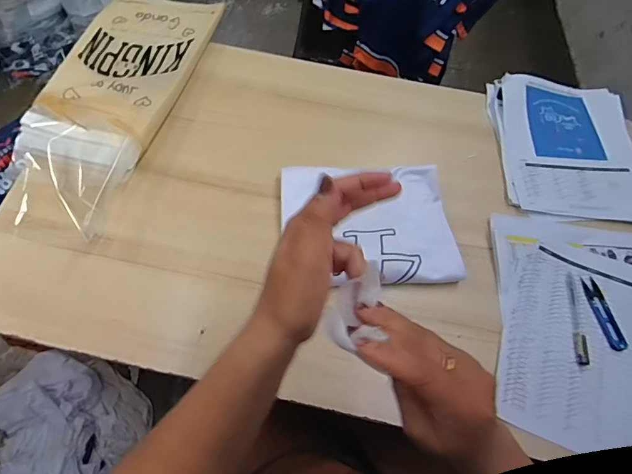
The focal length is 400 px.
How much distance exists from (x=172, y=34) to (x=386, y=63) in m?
0.627

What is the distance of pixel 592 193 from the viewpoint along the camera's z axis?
0.685 meters

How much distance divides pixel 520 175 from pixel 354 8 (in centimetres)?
69.2

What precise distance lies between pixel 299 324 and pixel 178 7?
0.754 m

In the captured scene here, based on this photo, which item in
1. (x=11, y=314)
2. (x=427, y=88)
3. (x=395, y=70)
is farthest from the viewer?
(x=395, y=70)

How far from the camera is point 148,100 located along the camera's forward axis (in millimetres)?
612

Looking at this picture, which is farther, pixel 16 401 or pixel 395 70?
pixel 395 70

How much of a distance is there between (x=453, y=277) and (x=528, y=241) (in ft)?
0.455

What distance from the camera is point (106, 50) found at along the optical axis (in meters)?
0.670

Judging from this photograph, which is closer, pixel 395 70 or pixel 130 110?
pixel 130 110

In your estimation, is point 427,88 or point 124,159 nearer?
point 124,159

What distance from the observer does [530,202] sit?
0.653 m

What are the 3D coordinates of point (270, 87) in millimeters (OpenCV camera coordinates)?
(-81, -261, 687)

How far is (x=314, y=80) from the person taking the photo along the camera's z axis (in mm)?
708

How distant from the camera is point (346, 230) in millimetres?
576

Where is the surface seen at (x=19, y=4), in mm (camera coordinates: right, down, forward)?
(-1189, -935, 1475)

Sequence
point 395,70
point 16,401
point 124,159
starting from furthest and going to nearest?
point 395,70
point 16,401
point 124,159

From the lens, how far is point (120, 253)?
0.535m

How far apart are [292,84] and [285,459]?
0.579 m

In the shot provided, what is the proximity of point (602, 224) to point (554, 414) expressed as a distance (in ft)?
1.038

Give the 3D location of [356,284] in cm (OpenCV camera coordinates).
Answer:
(2.8, 3.5, 29.2)

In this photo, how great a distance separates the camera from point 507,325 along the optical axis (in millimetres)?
567

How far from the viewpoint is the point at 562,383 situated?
0.537m
